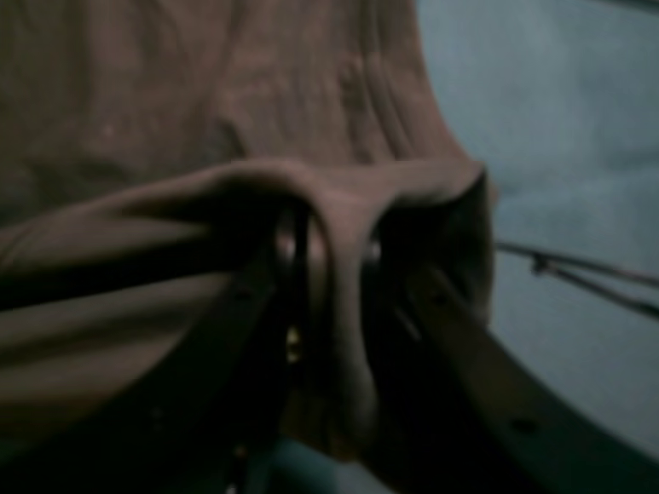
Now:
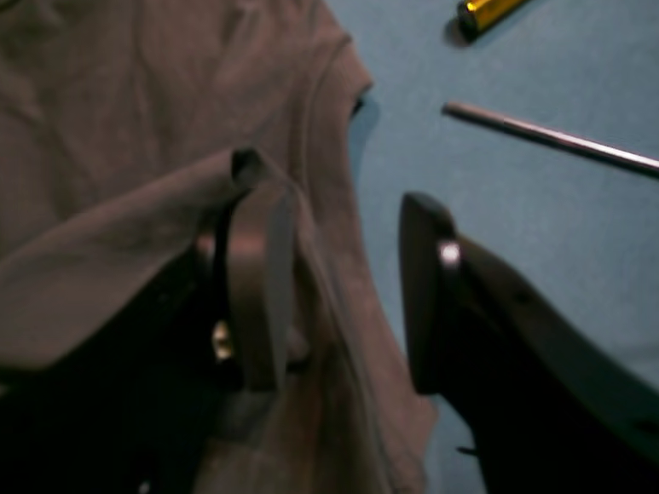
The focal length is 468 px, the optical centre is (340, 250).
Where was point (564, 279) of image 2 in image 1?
[578, 95]
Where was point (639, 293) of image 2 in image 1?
[645, 106]
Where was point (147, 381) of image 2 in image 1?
on the gripper
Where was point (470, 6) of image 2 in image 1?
out of view
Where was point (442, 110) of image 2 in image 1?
out of view
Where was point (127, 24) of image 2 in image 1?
out of view
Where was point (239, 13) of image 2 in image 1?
out of view
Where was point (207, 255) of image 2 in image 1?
on the gripper
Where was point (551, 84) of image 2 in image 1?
out of view
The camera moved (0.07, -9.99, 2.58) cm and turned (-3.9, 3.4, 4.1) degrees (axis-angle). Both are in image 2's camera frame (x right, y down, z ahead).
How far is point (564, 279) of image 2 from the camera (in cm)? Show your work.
Match in image 1: (578, 95)
Lens distortion: small
Without the rotation = (578, 95) rotated by (3.9, -3.4, -4.1) degrees = (537, 48)
Disparity in y = 48 − 279 = -231 px
Pixels from centre = 48 − 250 = -202 px
Depth = (focal length × move down − pixels from centre × move ahead) / disparity = (468 × (-9.99) − (-202) × 2.58) / (-231) = (-4675.32 − (-521.16)) / (-231) = -4154.16 / (-231) = 18.0 cm
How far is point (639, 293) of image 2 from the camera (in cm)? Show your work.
Match in image 1: (645, 106)
Lens distortion: small
Without the rotation = (645, 106) rotated by (3.9, -3.4, -4.1) degrees = (602, 56)
Disparity in y = 56 − 293 = -237 px
Pixels from centre = 56 − 250 = -194 px
Depth = (focal length × move down − pixels from centre × move ahead) / disparity = (468 × (-9.99) − (-194) × 2.58) / (-237) = (-4675.32 − (-500.52)) / (-237) = -4174.8 / (-237) = 17.6 cm
